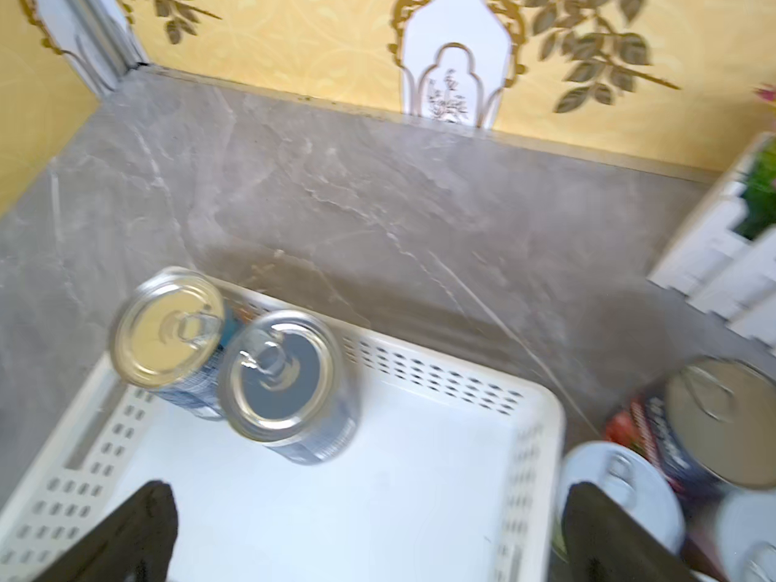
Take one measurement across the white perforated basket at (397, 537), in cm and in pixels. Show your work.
True span ≈ 36.3 cm
Opposite edges: (25, 475), (556, 475)
Apparent span = 556 − 25 = 531 px
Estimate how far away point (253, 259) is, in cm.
45.9
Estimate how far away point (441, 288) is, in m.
0.423
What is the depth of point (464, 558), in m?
0.312
